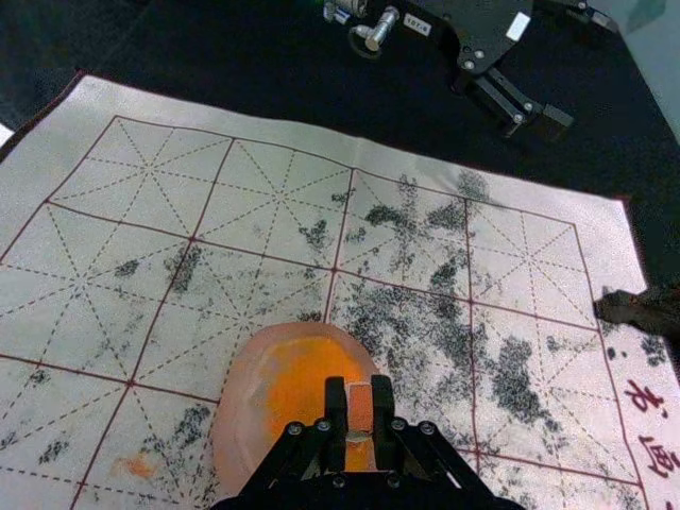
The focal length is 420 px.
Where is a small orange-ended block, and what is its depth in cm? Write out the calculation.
Pixel: (359, 395)
Opposite edges: (360, 383), (360, 430)
Size in pixels = 430 - 383 = 47 px
True size: about 1.7 cm
Distance = focal length * true size / size in pixels = 420 * 1.7 / 47 = 15.2 cm
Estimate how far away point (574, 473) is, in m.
0.237
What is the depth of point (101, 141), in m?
0.315
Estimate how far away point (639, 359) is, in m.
0.290
